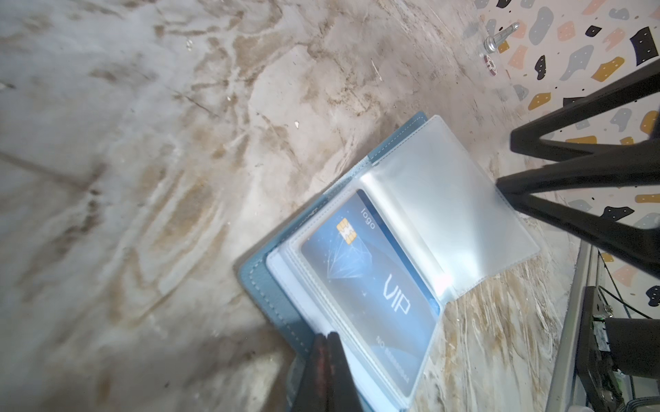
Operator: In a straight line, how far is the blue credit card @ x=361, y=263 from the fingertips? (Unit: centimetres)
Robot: Estimated at 4 cm.
